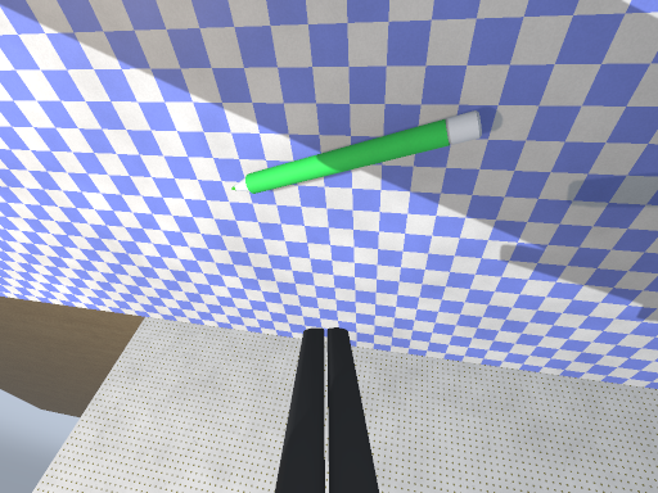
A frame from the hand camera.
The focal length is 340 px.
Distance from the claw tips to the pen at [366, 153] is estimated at 8.6 cm.
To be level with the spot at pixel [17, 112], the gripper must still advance 12.4 cm.
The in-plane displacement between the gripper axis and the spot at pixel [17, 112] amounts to 16.6 cm to the left and 4.7 cm up.
